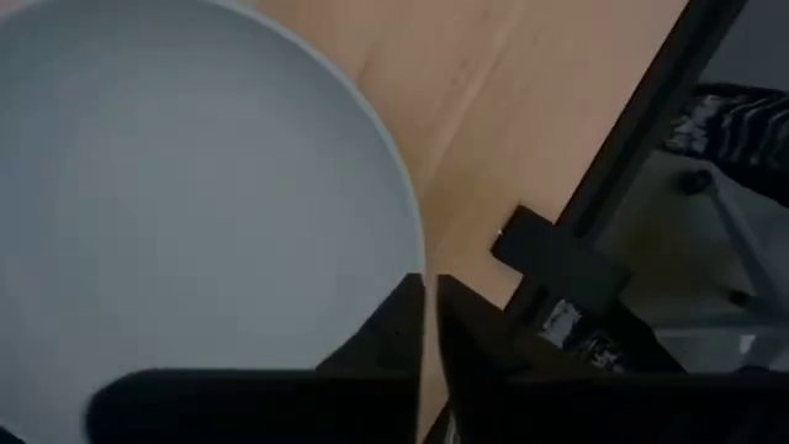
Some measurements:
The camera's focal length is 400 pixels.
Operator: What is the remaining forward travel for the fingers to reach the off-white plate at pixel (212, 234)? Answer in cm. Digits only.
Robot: 6.5
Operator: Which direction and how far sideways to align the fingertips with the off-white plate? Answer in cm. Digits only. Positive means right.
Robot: -9.1
